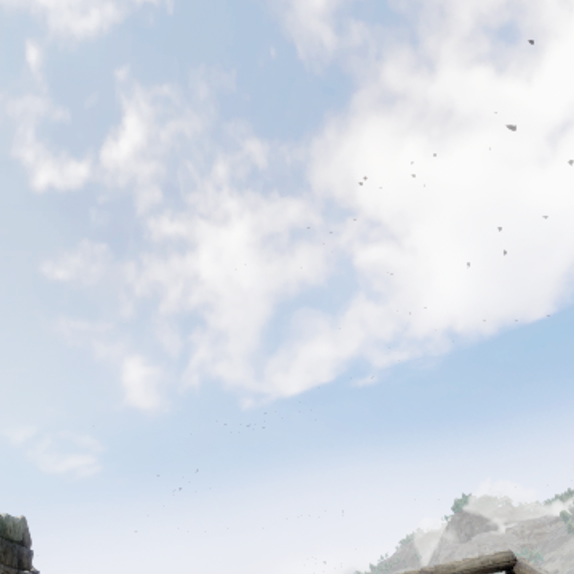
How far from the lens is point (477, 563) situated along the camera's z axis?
12669 millimetres

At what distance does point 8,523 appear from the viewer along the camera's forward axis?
26.0 ft

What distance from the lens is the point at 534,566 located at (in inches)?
488

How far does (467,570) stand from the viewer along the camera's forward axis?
12.6 m

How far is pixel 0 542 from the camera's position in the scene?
7692mm

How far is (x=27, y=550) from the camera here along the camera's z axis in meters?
8.35

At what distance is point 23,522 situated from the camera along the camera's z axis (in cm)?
838

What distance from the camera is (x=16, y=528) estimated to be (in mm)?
8138

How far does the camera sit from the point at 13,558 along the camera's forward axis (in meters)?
7.99
